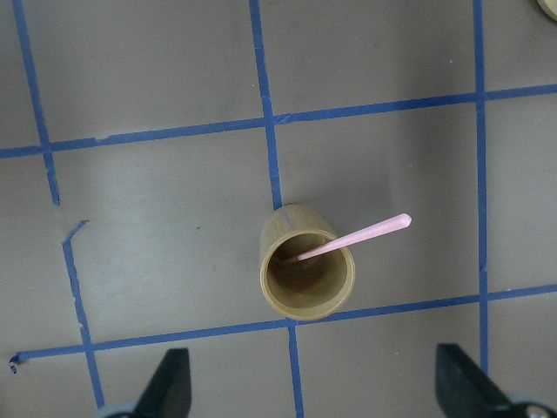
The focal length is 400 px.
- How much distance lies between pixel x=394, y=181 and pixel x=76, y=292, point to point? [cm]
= 39
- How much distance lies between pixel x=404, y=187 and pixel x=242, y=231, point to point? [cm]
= 19
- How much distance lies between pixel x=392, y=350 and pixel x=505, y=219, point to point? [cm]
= 21
